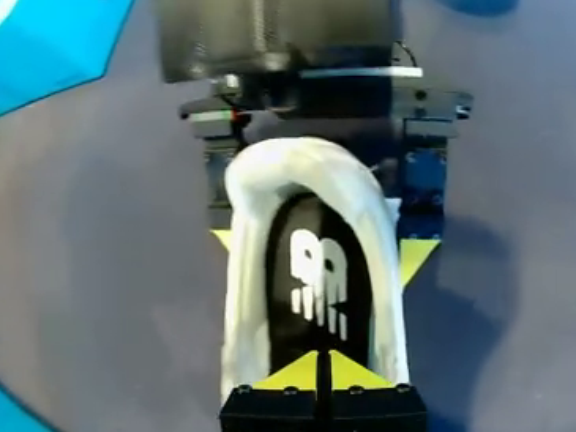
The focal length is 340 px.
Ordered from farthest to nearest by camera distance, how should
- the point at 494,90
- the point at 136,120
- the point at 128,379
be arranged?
the point at 136,120, the point at 128,379, the point at 494,90

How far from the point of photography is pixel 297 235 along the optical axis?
0.585 ft

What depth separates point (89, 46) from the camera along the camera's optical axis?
26.4 centimetres

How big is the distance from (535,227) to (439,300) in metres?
0.086

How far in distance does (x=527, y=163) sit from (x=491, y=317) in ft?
0.363

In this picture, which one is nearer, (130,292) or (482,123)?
(482,123)

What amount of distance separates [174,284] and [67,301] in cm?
14.1

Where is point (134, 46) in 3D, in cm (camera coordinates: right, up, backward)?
(-16.3, 17.4, -28.9)

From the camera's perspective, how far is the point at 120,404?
24.2 cm

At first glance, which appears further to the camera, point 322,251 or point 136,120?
point 136,120

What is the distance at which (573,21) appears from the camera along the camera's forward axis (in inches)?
7.14

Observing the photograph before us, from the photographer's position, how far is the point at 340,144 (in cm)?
22.2

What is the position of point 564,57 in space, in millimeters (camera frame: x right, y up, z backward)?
(225, 138, -183)

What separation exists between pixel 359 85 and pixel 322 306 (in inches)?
4.42

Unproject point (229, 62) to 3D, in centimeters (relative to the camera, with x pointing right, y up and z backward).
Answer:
(-1.5, 3.7, -7.5)

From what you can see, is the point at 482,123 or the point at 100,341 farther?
the point at 100,341

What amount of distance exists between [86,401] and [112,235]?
0.176 metres

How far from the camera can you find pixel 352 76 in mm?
120

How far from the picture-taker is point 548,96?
0.186m

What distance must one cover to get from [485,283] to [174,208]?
228 millimetres

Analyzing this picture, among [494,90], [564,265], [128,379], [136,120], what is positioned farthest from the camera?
[136,120]

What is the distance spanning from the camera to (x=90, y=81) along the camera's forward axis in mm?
298

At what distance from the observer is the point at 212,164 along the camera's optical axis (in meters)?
0.168
